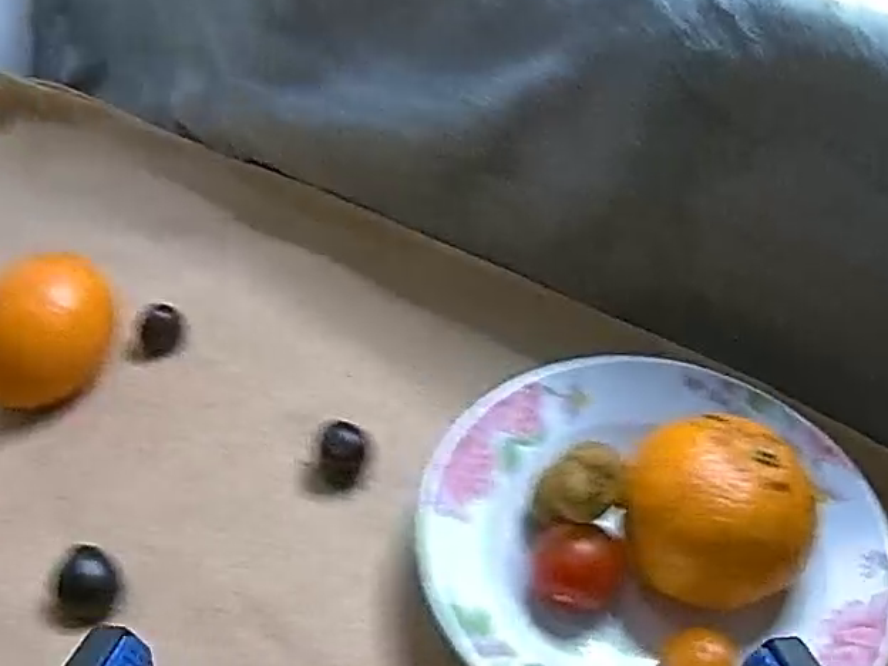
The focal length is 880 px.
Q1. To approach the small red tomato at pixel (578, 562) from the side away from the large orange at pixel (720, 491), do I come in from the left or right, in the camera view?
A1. left

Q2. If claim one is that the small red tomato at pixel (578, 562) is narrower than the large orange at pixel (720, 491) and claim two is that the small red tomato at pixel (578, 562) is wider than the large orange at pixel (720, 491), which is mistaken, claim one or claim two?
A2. claim two

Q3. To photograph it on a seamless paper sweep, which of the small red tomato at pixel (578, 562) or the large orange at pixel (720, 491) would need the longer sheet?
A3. the large orange

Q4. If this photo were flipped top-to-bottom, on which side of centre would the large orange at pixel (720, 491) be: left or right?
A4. right

